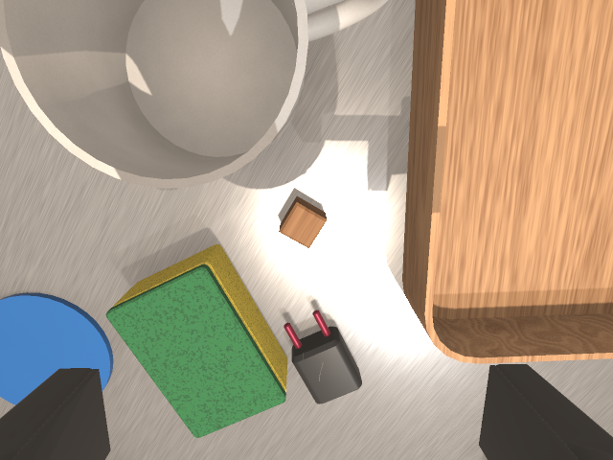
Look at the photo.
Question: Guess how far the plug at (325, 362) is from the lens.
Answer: 0.212 meters

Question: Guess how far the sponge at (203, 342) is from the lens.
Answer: 0.187 meters

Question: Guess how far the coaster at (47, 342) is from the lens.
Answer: 0.223 meters

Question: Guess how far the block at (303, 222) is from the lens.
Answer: 0.189 meters

